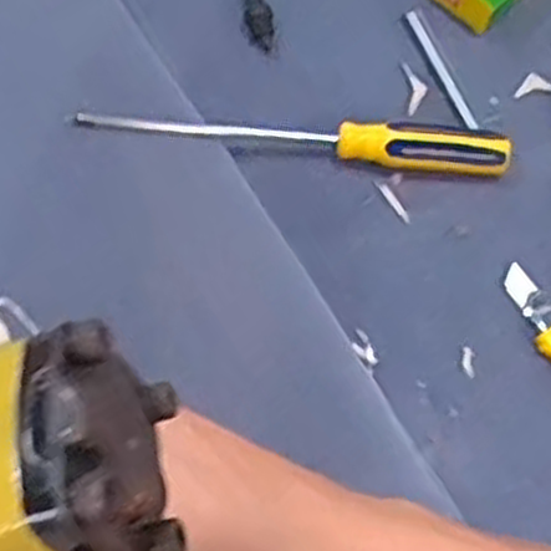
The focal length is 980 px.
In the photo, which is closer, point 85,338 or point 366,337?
point 85,338

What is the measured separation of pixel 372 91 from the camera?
69.3 cm

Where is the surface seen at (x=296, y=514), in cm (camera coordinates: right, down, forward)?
(0.5, 5.9, 23.9)

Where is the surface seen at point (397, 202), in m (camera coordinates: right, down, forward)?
(0.082, -0.049, 0.674)

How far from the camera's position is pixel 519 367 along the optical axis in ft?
2.111

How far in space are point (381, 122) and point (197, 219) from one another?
0.141 m

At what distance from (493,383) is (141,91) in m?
0.312

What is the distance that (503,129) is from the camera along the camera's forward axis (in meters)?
0.685

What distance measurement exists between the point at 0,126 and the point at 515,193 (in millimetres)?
352

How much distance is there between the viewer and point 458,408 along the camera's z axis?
0.635 meters

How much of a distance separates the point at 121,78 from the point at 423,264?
24.6cm

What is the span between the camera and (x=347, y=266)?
2.155 ft

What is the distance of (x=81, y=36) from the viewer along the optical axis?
0.701 meters

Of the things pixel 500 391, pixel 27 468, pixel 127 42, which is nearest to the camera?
pixel 27 468

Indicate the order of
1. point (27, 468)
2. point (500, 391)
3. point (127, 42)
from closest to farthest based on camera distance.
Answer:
point (27, 468) → point (500, 391) → point (127, 42)

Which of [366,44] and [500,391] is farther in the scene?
[366,44]

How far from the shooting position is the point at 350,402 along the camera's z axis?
0.632 meters

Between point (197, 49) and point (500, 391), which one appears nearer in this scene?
point (500, 391)

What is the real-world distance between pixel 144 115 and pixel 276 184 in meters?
0.106

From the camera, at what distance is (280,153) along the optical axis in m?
0.669

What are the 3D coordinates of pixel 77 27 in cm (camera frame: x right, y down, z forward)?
(-14.1, -17.5, 70.3)

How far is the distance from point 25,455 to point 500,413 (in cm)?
50.3

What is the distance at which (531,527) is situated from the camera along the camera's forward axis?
2.012ft
